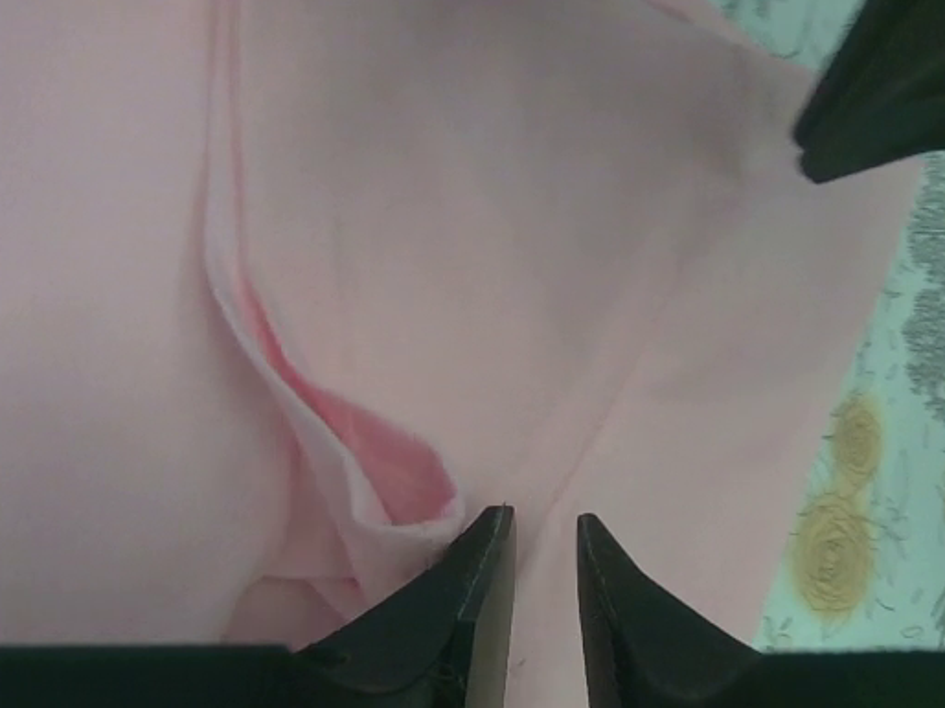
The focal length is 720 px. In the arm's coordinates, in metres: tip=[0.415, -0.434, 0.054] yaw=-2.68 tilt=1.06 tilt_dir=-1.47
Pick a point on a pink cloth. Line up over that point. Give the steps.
Pink cloth: at (346, 271)
Where the gripper would land: (472, 521)
Gap right in the picture ~ -0.033 m
Gap up in the picture ~ 0.057 m
Picture right, in the arm's axes = (cos(yaw), sin(yaw)) = (cos(-2.68), sin(-2.68)) = (-0.895, -0.445)
Picture up, in the arm's axes = (-sin(yaw), cos(yaw)) = (0.445, -0.895)
Move = gap right * picture right + gap up * picture up = -0.033 * (-0.895, -0.445) + 0.057 * (0.445, -0.895) = (0.055, -0.036) m
New position = tip + move = (0.415, -0.434) + (0.055, -0.036) = (0.470, -0.470) m
Distance to move = sqrt(0.055**2 + (-0.036)**2) = 0.066 m
Lined up to begin with (within 0.02 m)? 0.066 >= 0.02, so no
